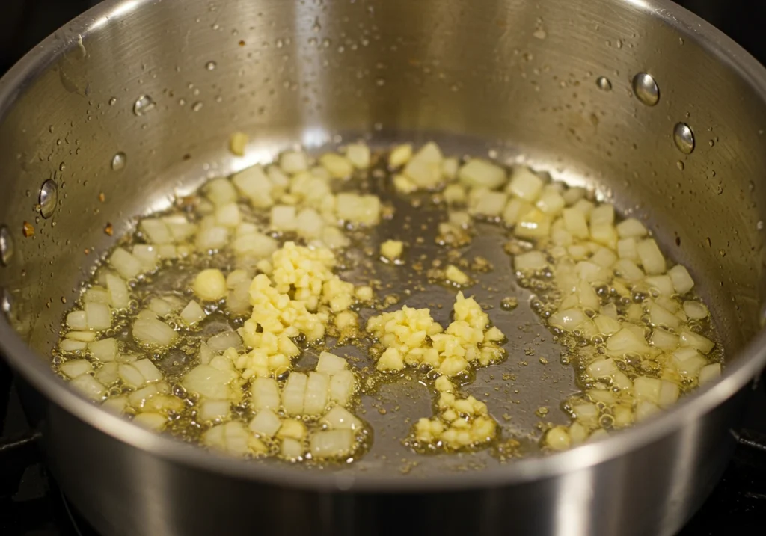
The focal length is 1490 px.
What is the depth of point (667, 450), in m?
0.369
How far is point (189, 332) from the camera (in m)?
0.474
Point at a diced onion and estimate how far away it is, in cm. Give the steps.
Position in the image: (209, 381)
Edge pixels: (183, 377), (229, 384)
Apparent size = √((229 - 183)² + (384 - 377)²) = 47 px
Real size ≈ 1.4 cm
Depth = focal length × real size / apparent size = 1490 × 1.4 / 47 = 44.4 cm
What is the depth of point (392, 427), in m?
0.441
